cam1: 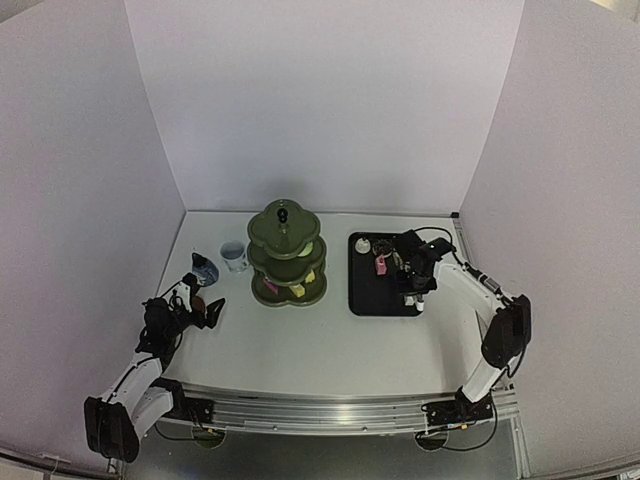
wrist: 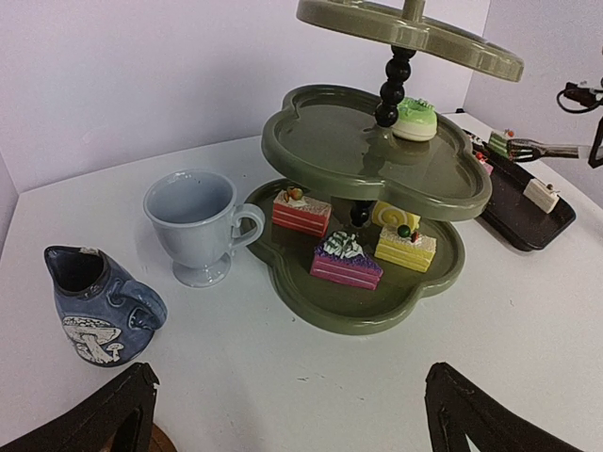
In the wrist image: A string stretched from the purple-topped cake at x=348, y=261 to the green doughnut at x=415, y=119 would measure 15.9 centimetres.
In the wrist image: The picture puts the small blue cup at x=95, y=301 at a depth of 20.8 centimetres.
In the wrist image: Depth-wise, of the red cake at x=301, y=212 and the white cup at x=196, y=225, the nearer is the white cup.
